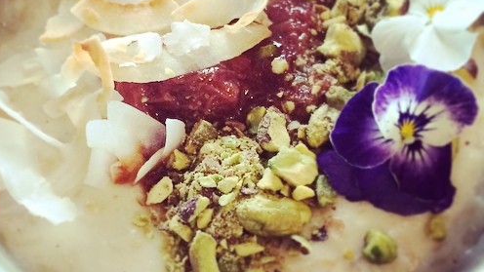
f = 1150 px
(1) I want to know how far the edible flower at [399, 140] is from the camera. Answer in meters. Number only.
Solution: 0.277
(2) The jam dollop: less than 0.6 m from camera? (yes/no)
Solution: yes
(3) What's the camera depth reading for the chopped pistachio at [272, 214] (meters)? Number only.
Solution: 0.266
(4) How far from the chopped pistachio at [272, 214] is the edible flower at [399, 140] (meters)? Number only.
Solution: 0.037
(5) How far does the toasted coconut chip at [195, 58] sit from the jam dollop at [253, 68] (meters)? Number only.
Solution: 0.016
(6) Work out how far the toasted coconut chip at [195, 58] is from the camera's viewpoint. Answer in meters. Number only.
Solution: 0.286
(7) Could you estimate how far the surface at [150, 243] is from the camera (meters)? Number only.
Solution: 0.277
